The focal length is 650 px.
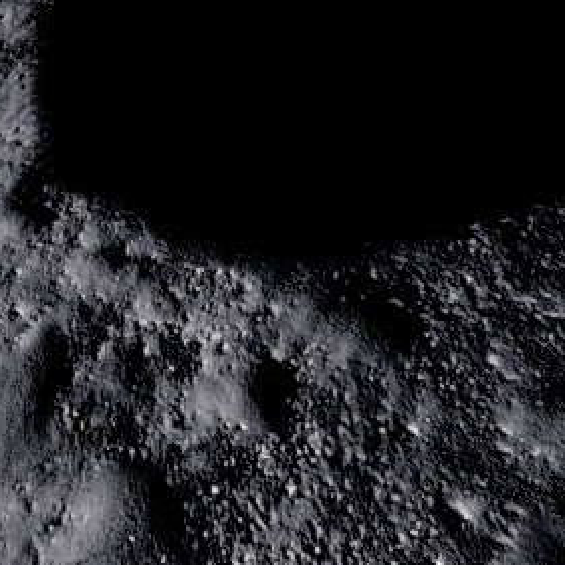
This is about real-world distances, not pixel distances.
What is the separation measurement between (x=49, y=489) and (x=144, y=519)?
0.80 m

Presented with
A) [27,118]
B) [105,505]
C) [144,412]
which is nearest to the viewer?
[105,505]

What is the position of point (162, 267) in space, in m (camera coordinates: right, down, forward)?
(-1.17, -0.16, 6.04)

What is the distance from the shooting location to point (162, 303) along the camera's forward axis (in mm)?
5716

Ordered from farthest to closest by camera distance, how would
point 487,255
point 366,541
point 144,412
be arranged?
point 487,255, point 144,412, point 366,541

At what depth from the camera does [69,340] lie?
5580mm

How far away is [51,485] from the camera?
4.63 m

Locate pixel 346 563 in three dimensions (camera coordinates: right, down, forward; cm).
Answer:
(34, 165, 404)

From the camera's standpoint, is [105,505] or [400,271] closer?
[105,505]

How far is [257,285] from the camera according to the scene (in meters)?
5.69

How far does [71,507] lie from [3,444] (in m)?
0.89

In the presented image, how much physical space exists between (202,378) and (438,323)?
1.82 meters

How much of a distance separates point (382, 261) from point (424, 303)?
22.3 inches

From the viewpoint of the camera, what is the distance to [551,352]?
4.64 metres

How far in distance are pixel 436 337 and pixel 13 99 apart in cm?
739

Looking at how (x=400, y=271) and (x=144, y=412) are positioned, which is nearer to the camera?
(x=144, y=412)

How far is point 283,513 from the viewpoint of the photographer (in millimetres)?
4290

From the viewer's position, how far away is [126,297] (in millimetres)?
5836

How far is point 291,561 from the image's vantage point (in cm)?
409

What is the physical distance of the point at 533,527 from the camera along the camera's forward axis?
13.0ft

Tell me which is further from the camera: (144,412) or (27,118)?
(27,118)

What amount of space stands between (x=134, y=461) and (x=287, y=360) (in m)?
1.38

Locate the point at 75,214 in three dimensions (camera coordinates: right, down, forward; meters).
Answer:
(-2.31, -0.75, 6.83)
